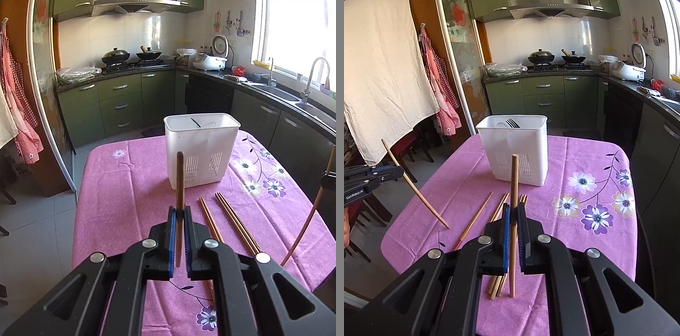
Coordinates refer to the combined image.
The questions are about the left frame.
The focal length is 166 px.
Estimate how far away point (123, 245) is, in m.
0.278
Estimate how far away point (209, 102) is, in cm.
133.0
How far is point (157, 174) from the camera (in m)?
0.424
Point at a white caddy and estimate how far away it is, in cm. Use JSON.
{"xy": [201, 151], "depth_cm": 32.0}
